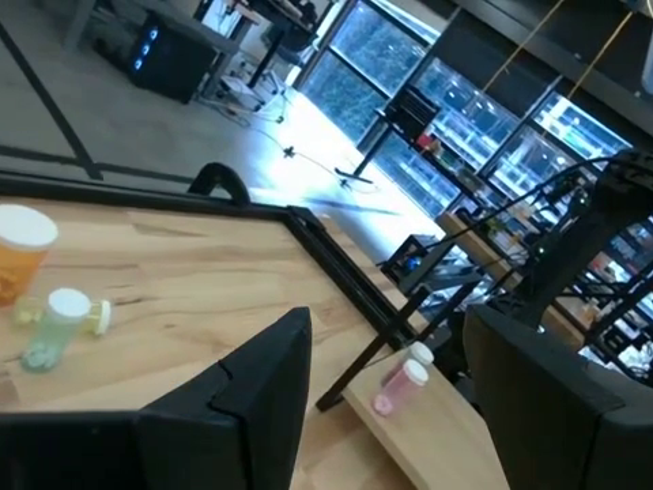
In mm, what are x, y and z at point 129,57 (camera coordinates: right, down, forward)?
(-1374, -1311, 3150)

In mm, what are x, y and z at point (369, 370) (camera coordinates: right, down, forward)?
(48, 141, 491)

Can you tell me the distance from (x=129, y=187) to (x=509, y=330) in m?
0.54

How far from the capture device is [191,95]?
3.47m

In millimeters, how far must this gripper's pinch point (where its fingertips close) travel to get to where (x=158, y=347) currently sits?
344

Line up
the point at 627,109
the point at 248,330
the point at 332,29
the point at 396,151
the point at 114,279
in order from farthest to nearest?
the point at 332,29, the point at 396,151, the point at 627,109, the point at 248,330, the point at 114,279

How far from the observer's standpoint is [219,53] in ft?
11.39

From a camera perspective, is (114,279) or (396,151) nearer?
(114,279)

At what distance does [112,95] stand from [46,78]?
38.4 cm

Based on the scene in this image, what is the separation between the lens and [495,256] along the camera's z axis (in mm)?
1915

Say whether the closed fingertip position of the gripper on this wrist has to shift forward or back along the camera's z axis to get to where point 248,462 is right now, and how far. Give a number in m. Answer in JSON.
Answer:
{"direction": "back", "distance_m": 0.047}

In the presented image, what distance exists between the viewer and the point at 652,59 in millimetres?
3169

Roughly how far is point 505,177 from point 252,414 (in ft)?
13.98

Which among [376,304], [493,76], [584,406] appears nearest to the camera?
[584,406]

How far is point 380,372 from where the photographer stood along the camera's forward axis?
1.645 ft

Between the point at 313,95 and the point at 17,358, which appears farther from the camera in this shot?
the point at 313,95

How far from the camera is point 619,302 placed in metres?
1.87

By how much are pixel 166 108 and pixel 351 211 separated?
1615 mm

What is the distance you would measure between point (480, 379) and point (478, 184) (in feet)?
12.80

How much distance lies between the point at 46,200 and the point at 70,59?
2954 mm

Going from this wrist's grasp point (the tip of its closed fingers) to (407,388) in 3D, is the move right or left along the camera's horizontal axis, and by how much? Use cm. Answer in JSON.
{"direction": "right", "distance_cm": 6.4}

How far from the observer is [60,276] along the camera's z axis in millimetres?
397

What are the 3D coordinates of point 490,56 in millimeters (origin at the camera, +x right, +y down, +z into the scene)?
(1504, -1727, 3970)

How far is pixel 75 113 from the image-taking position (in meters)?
2.38

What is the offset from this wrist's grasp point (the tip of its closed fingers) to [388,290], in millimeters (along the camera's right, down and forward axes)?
(100, 64, 706)

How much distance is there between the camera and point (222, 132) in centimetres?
349.2

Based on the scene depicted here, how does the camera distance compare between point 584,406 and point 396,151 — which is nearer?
point 584,406
